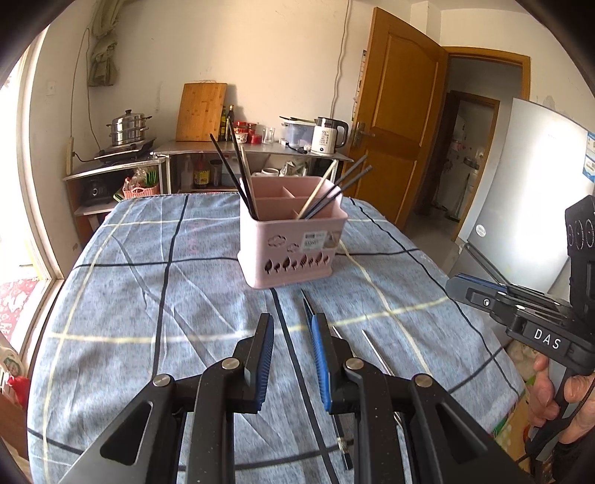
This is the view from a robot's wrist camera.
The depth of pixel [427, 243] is 7.5ft.
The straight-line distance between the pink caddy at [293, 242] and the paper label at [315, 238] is 0.1ft.
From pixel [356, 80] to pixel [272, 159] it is 3.2ft.
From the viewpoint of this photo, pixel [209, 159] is 4.5ft away.
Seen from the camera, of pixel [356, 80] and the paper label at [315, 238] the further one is pixel [356, 80].
